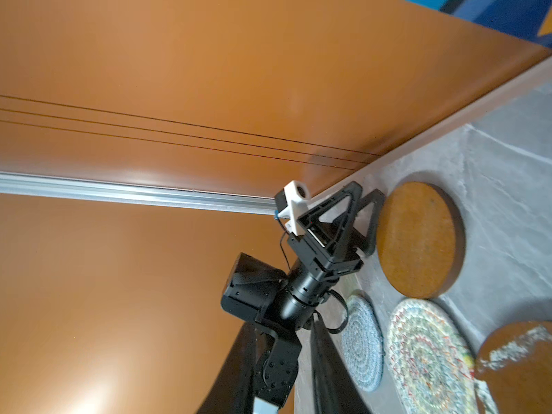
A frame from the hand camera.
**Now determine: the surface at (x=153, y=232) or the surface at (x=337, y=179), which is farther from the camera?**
the surface at (x=153, y=232)

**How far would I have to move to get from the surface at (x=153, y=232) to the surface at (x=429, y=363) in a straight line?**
about 0.672 metres

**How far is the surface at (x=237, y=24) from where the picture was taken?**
about 0.159 metres

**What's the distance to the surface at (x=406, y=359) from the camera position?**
about 0.237 metres

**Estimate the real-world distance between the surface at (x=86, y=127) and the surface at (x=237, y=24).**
about 0.288 metres

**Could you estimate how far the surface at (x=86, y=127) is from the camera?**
about 0.328 metres

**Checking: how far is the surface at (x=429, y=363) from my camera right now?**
about 0.209 metres

